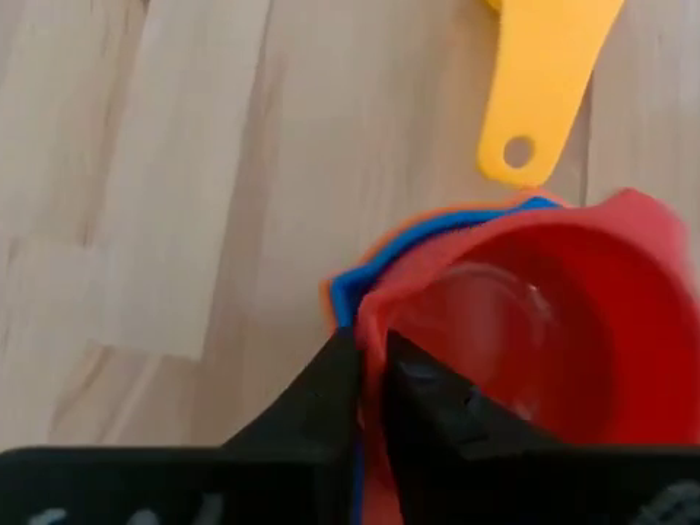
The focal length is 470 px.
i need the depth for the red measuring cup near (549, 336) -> 0.128 m
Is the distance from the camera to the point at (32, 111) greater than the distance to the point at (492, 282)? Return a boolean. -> true
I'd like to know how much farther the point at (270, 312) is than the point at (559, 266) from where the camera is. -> 0.047 m
